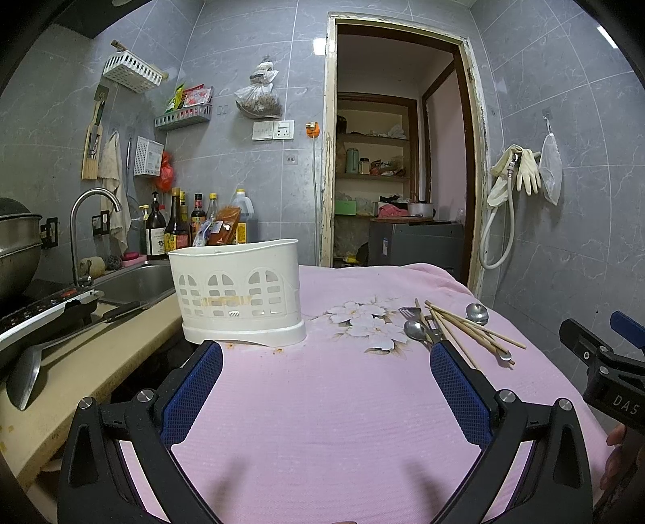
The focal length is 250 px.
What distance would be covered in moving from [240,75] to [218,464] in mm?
1256

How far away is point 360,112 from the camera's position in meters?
2.014

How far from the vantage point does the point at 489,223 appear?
0.813 meters

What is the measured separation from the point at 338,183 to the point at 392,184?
51.2 cm

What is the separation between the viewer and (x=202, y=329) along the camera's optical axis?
30.0 centimetres

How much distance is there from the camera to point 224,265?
27.6cm

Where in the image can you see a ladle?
(28,371)

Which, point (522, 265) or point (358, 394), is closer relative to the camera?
point (358, 394)

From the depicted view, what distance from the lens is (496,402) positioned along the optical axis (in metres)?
0.059

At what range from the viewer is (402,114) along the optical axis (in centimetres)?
199.0

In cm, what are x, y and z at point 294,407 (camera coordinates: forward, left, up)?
(19.6, 2.6, -12.1)

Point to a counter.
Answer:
(80,362)

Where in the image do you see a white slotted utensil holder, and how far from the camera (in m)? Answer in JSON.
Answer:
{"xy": [238, 290], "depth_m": 0.285}

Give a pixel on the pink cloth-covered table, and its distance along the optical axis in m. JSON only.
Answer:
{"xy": [322, 403], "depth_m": 0.203}

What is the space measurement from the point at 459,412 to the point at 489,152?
1217mm

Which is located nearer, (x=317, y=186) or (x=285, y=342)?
(x=285, y=342)

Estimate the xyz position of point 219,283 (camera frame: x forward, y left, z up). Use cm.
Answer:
(28.1, 12.7, -1.4)

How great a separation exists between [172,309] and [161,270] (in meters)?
0.463

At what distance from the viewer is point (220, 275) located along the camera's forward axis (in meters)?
0.279

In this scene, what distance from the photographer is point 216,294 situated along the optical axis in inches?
11.21

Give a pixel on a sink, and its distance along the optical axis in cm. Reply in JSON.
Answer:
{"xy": [133, 278], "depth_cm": 65.0}

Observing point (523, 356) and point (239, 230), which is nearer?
point (523, 356)
